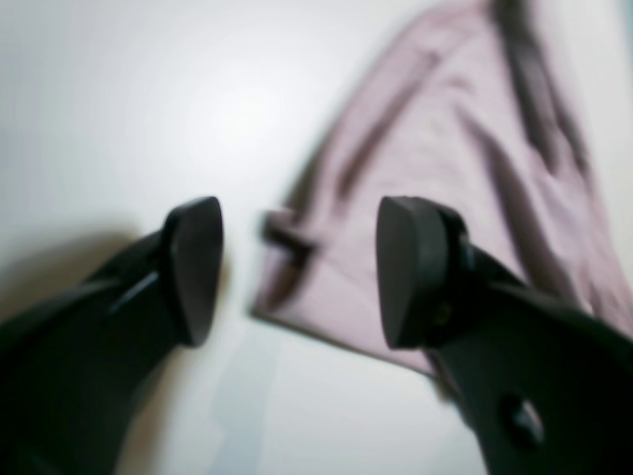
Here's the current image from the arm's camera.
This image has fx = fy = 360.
The distance from the camera to pixel x=442, y=194 comes out to 0.25 m.
From where the picture was taken, pixel x=311, y=18 is about 0.18 m away.
The image puts pixel x=146, y=272 at a depth of 0.08 m.
Taking depth into account, pixel x=146, y=272 and pixel x=325, y=120 are 0.14 m apart.
The distance from the camera to pixel x=325, y=120 is 0.19 m.
